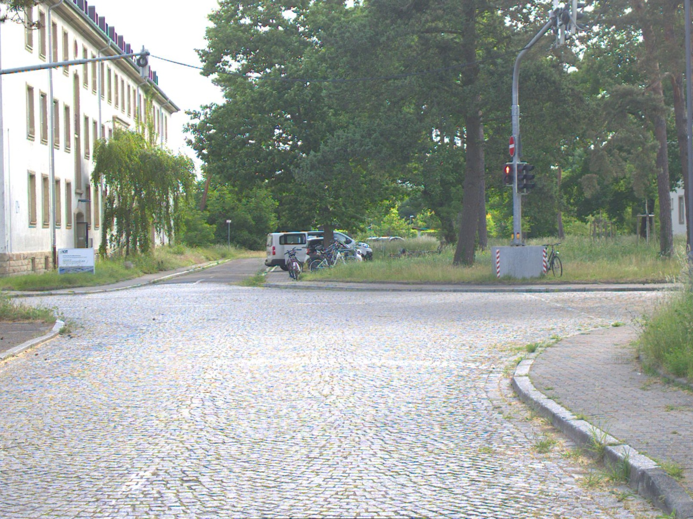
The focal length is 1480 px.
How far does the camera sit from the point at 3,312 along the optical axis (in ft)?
85.3

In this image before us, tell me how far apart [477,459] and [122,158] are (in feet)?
208

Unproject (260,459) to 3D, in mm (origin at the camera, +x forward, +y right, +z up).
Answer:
(10002, -583, -1344)

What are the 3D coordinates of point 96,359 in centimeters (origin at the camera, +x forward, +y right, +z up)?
(1903, -320, -127)

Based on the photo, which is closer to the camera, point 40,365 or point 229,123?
point 40,365

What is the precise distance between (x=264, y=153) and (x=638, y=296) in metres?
31.3

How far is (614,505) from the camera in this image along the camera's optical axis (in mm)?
8608

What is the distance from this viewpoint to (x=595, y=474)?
9498mm

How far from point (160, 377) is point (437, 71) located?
104ft

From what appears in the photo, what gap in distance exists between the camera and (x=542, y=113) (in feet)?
169

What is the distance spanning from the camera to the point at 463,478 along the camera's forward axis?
30.7 ft

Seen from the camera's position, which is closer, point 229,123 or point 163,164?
point 229,123

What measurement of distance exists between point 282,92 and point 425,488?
51753 millimetres

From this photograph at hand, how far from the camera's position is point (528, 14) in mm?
44661

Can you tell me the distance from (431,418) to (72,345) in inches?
409

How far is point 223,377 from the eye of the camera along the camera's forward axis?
15.8m

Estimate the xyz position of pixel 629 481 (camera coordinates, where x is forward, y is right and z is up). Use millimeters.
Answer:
(9193, 1747, -1362)

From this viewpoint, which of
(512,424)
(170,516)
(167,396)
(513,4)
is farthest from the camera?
(513,4)

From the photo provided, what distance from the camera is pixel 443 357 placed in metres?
18.6

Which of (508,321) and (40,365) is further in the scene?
(508,321)

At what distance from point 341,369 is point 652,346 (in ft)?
13.4

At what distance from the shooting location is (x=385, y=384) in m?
15.2

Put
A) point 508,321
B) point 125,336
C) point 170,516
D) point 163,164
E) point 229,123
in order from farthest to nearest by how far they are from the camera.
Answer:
1. point 163,164
2. point 229,123
3. point 508,321
4. point 125,336
5. point 170,516
